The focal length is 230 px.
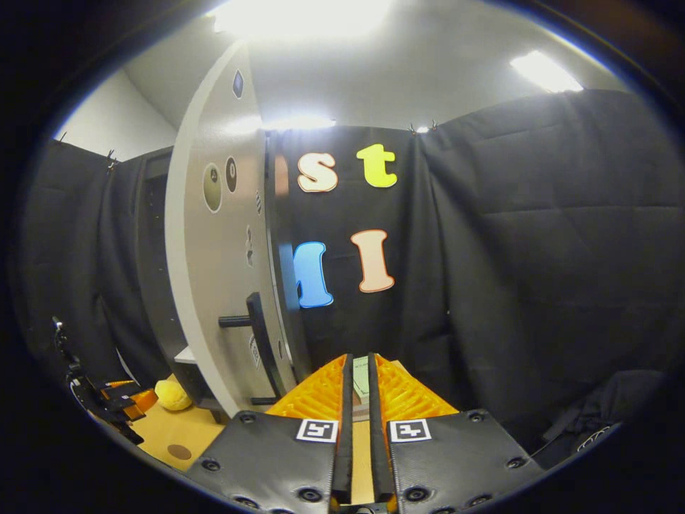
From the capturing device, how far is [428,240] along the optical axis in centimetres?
94.6

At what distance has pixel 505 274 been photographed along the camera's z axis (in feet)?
2.213

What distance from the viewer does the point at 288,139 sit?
891 mm

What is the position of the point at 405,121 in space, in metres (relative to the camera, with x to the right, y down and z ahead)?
(0.336, -0.873, 1.034)

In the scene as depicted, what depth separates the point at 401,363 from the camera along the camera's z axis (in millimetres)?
924

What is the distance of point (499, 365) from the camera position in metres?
0.649

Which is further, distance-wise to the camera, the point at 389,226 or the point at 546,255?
the point at 389,226

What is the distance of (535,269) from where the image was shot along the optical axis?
1.866 ft

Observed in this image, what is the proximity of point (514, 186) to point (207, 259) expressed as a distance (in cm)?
90.8

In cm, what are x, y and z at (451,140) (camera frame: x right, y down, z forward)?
(49.5, -62.3, 84.9)

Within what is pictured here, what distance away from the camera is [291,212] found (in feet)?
2.796

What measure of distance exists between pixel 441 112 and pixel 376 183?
65.1 cm

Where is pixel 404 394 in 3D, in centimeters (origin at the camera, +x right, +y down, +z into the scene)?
(2.8, 7.3, 8.6)

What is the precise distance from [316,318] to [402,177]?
32.06 inches

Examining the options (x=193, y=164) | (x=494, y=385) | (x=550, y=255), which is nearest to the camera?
(x=193, y=164)

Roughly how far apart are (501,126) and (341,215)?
0.830 m

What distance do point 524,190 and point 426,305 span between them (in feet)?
2.218

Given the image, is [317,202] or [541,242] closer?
[541,242]

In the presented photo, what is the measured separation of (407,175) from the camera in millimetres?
1003

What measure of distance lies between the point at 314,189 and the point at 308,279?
1.343 ft

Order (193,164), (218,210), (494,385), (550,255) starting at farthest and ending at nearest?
(494,385)
(550,255)
(218,210)
(193,164)

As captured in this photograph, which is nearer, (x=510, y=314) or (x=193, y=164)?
(x=193, y=164)

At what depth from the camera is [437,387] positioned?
2.814 feet
